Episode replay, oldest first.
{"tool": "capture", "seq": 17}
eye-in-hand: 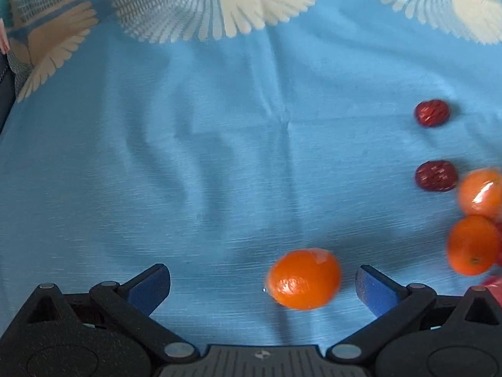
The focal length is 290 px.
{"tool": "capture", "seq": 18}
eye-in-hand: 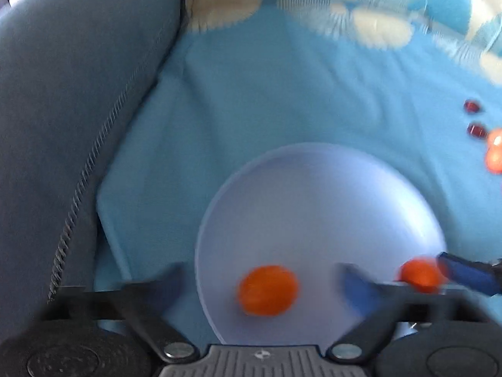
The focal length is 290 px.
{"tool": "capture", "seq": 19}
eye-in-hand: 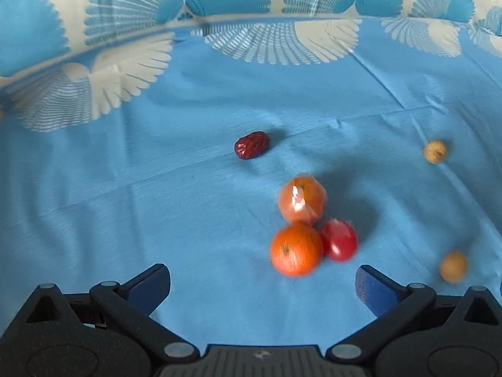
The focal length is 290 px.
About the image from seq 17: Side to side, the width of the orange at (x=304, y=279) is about 0.040 m.
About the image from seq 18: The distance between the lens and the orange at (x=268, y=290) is 0.176 m.
